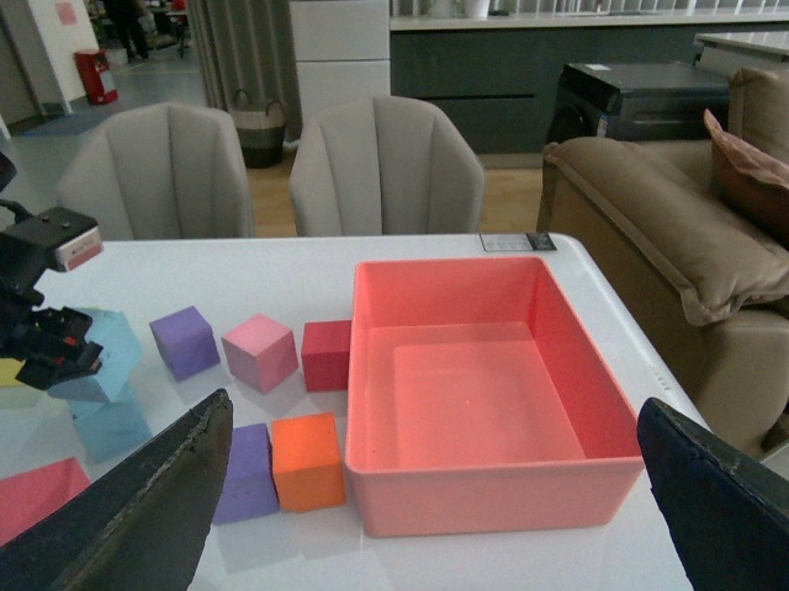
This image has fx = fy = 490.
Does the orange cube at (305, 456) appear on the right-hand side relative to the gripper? no
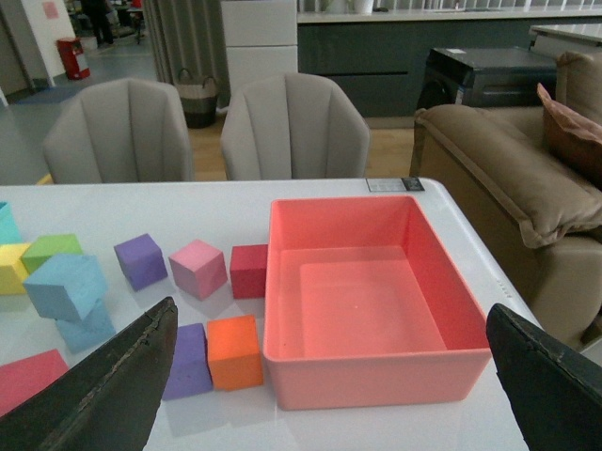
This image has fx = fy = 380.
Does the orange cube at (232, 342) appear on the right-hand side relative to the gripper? no
